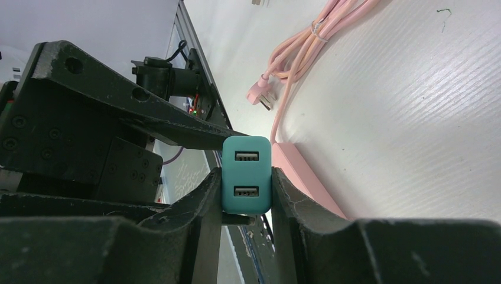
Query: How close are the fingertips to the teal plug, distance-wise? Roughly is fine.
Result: It measures 1 inch.
